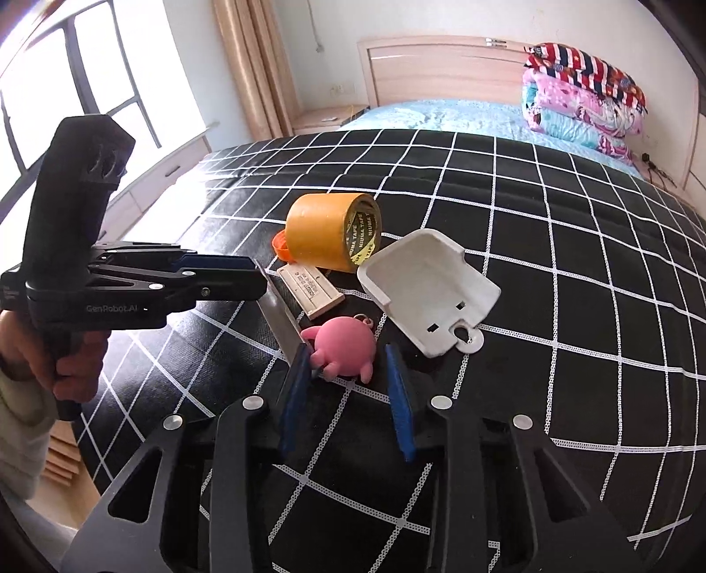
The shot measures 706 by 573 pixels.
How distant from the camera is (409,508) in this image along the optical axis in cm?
8.3

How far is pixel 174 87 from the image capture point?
1.056 metres

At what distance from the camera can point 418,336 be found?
124 millimetres

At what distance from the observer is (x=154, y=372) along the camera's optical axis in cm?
15.2

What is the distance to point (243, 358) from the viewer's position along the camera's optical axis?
0.481 ft

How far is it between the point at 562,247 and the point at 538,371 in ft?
0.313

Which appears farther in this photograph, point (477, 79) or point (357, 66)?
point (357, 66)

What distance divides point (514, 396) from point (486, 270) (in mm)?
77

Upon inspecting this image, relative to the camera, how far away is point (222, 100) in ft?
4.016

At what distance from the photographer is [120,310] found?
0.261ft

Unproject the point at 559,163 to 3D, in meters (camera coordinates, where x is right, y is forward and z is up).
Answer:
(0.219, 0.202, 0.132)

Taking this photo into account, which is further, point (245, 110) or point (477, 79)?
point (245, 110)

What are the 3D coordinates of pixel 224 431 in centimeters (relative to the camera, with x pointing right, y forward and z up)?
(-3.5, 6.1, -3.9)

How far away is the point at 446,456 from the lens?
0.181 feet

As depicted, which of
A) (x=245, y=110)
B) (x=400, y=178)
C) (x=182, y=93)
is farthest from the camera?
(x=245, y=110)

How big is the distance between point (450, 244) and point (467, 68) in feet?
5.687

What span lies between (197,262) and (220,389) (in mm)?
80

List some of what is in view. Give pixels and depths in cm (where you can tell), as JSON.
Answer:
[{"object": "pink pig toy", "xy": [349, 344], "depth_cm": 11.5}, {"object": "window", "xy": [88, 88]}]
